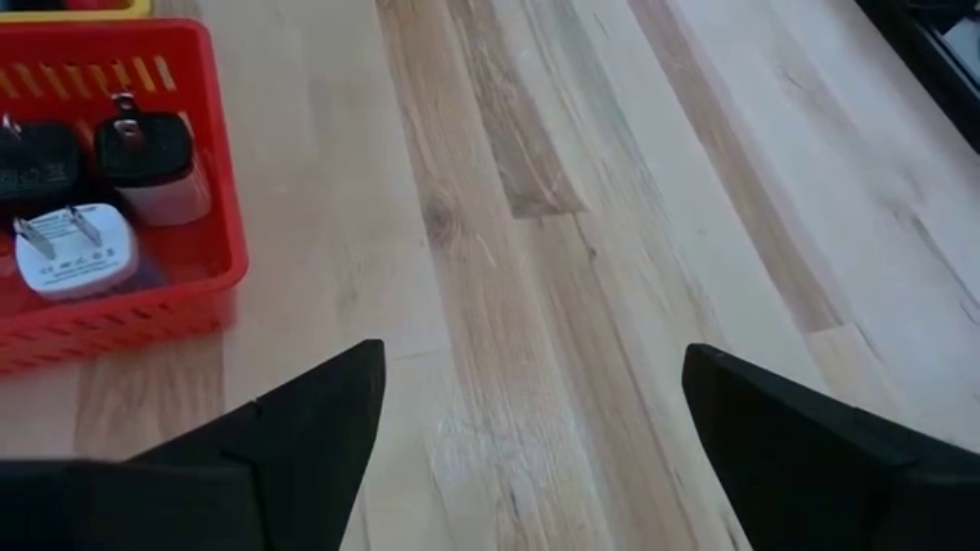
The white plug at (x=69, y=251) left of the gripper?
Yes
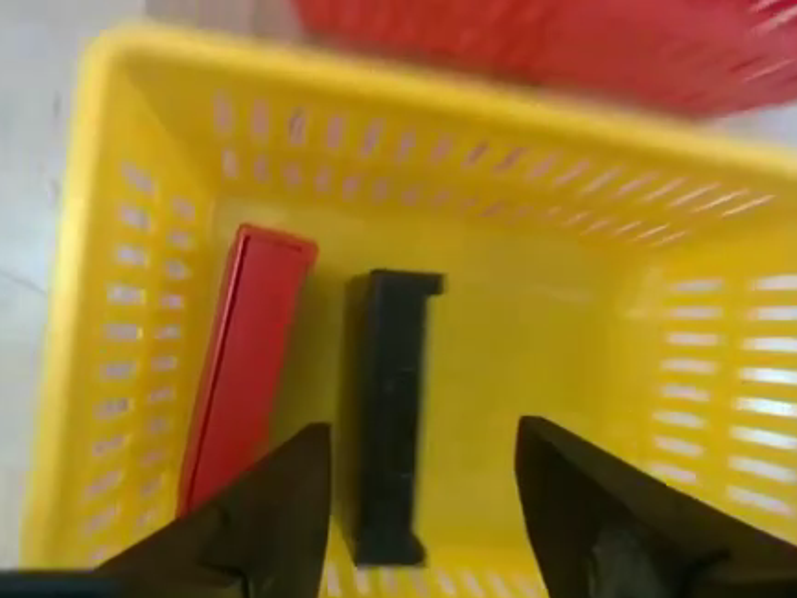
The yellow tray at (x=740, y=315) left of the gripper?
No
